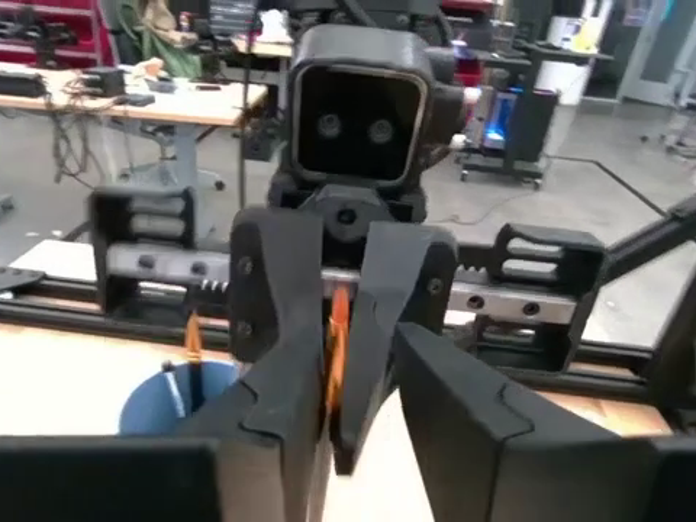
Question: In this picture, the blue cup is left of the gripper or right?
Answer: left

Question: Quick check: fingertips to the blue cup, along the approach axis, how far, in m? No need to be exact.
Answer: 0.14 meters

Question: From the camera's perspective on the wrist, up or down to point at the blue cup?
Answer: down

